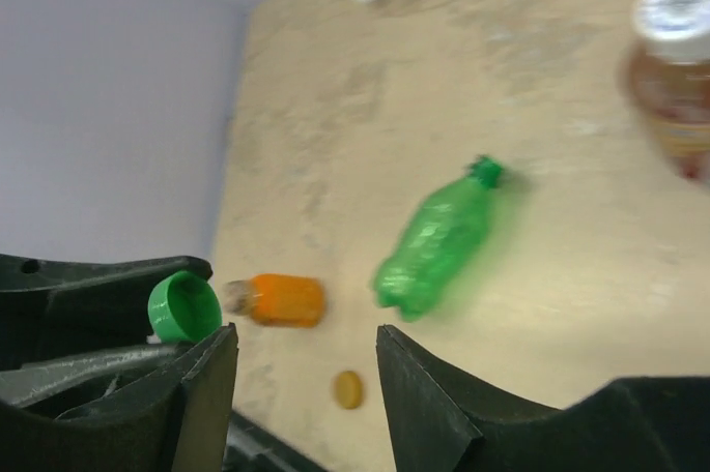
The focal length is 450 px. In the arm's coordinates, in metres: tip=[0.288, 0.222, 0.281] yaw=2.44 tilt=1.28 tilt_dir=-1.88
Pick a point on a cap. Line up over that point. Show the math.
Cap: pixel (181, 303)
Where the gripper would land: (620, 363)
Offset right in the picture ~ -0.049 m
Offset up in the picture ~ 0.018 m
Picture right, in the arm's axes = (cos(yaw), sin(yaw)) = (cos(2.44), sin(2.44)) = (-0.764, 0.645)
Picture up, in the arm's axes = (-sin(yaw), cos(yaw)) = (-0.645, -0.764)
Move = offset right * picture right + offset up * picture up = -0.049 * (-0.764, 0.645) + 0.018 * (-0.645, -0.764) = (0.026, -0.045) m
Target = tip + move = (0.288, 0.222) + (0.026, -0.045) = (0.314, 0.177) m
Distance to move = sqrt(0.026**2 + (-0.045)**2) = 0.052 m
Already lined up (within 0.02 m)? 0.052 >= 0.02, so no
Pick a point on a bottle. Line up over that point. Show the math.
Bottle: pixel (444, 234)
Where the gripper would land: (620, 363)
Offset right in the picture ~ -0.093 m
Offset up in the picture ~ 0.110 m
Picture right, in the arm's axes = (cos(yaw), sin(yaw)) = (cos(2.44), sin(2.44)) = (-0.764, 0.645)
Picture up, in the arm's axes = (-sin(yaw), cos(yaw)) = (-0.645, -0.764)
Move = offset right * picture right + offset up * picture up = -0.093 * (-0.764, 0.645) + 0.110 * (-0.645, -0.764) = (0.000, -0.144) m
Target = tip + move = (0.288, 0.222) + (0.000, -0.144) = (0.288, 0.078) m
Distance to move = sqrt(0.000**2 + (-0.144)**2) = 0.144 m
Already lined up (within 0.02 m)? 0.144 >= 0.02, so no
